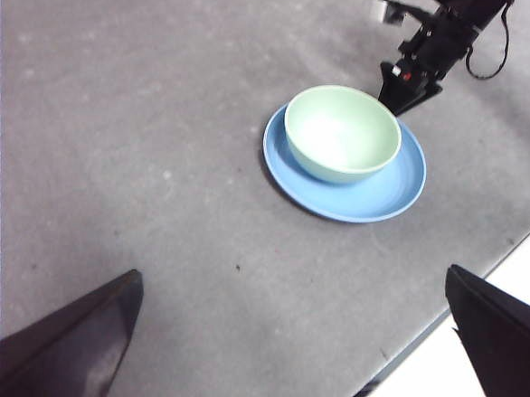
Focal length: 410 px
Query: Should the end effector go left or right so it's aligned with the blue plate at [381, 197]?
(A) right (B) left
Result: A
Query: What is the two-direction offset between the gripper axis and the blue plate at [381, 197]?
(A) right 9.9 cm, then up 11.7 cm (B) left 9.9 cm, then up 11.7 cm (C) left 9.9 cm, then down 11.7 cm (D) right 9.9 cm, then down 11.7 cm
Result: D
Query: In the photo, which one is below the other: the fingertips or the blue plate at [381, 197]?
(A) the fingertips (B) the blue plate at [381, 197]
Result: A
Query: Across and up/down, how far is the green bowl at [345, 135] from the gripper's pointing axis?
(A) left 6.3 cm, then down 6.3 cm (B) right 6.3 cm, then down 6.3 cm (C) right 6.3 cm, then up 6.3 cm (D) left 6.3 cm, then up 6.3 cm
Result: B
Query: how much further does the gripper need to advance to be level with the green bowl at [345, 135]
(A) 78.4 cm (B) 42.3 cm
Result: B
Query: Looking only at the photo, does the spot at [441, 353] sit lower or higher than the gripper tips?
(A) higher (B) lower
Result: B
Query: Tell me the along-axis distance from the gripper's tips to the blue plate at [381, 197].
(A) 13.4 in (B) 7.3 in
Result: A
